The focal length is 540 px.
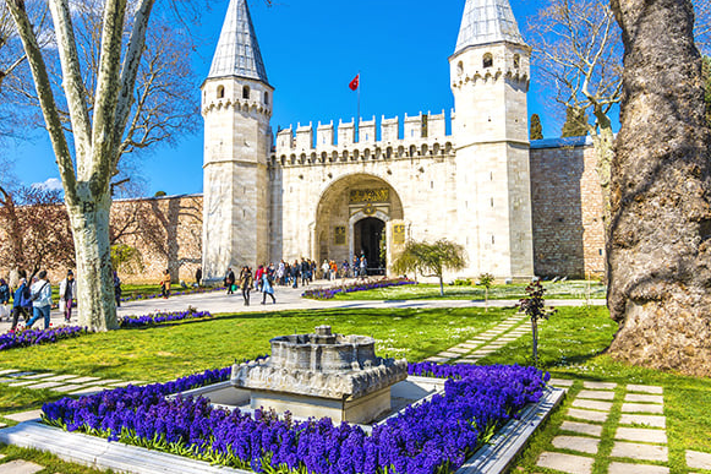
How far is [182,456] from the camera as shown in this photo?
336cm

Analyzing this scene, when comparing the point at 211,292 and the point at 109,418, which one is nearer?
the point at 109,418

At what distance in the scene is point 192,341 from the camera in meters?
9.17

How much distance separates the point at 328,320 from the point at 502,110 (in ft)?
52.1

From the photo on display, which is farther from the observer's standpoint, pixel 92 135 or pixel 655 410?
pixel 92 135

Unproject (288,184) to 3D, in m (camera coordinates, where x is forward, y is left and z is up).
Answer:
(28.30, 3.62, 2.82)

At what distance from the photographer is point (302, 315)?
42.3 feet

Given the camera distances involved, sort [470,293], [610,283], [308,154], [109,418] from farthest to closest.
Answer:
[308,154], [470,293], [610,283], [109,418]

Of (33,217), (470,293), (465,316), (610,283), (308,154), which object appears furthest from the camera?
(308,154)

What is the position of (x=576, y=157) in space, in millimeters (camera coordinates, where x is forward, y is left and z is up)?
(25730, -10154, 3758)

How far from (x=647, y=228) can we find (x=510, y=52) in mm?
19534

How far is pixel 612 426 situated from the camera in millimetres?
4392

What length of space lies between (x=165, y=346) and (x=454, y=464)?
6.54 metres

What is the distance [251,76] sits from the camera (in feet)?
87.7

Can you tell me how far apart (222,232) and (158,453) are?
2329 cm

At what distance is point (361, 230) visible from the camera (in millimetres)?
32049

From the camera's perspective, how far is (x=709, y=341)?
6.22 meters

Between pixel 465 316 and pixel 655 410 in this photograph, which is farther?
pixel 465 316

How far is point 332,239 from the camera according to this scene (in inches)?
1179

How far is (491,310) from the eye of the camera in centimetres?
1293

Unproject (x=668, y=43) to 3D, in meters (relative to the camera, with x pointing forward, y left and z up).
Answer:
(6.52, -3.67, 2.30)

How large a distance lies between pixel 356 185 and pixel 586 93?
15013 mm

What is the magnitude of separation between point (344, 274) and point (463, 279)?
6432 mm
